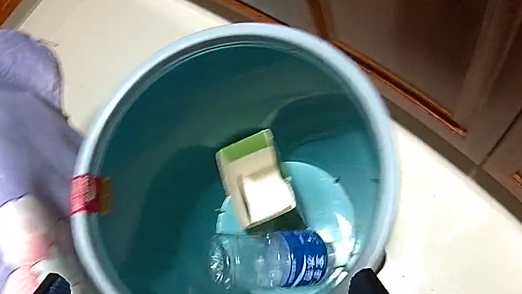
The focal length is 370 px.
How long is it, the green-and-white carton at (254, 179)? No need to be exact. Answer: 0.09 metres
Let me check the distance from the teal trash bin at (388, 160) to the green-and-white carton at (254, 179). No need to be exact. Answer: 0.20 metres
What's the minimum gripper opening that fits around the green-and-white carton at (254, 179)? No need to be exact. Answer: 0.06 metres
